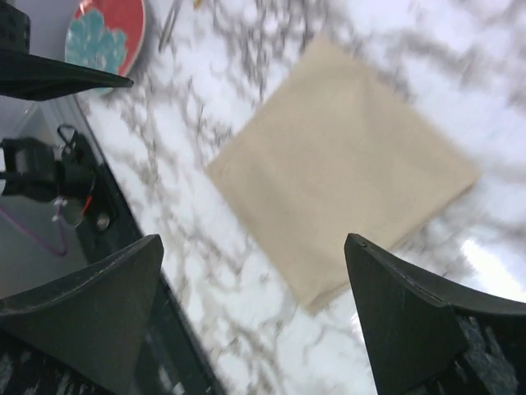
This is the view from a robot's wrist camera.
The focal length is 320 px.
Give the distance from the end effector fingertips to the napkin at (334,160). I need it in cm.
26.6 cm
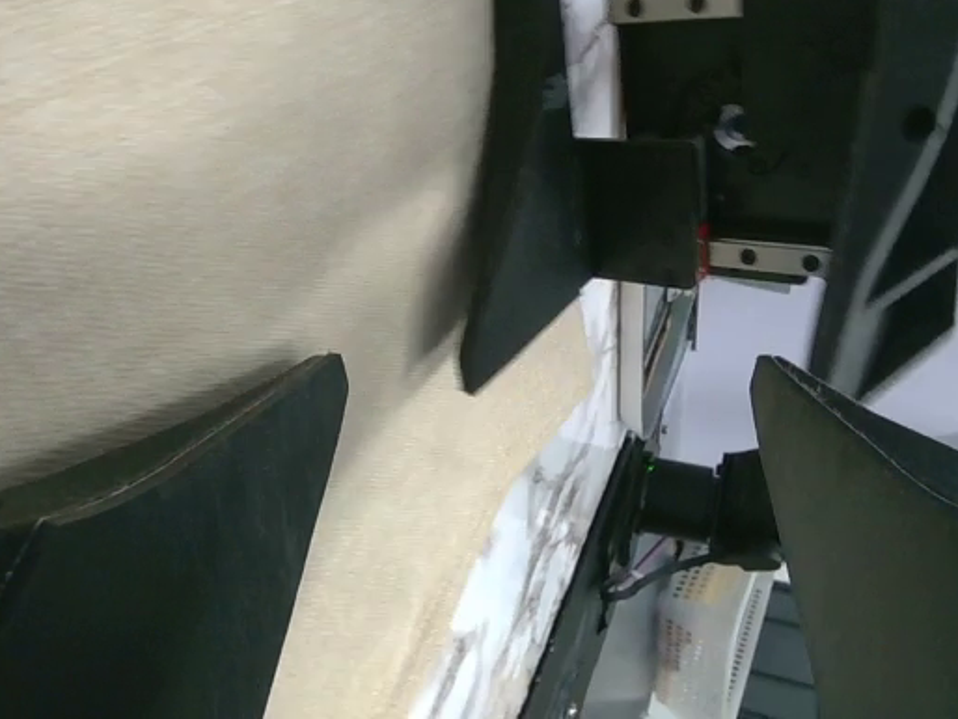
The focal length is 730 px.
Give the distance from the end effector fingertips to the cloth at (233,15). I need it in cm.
8.7 cm
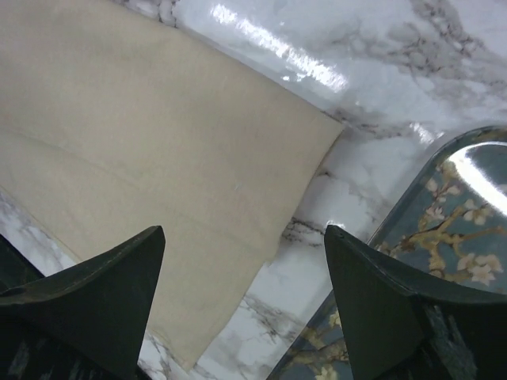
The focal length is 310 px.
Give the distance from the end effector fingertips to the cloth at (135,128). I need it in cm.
22.6 cm
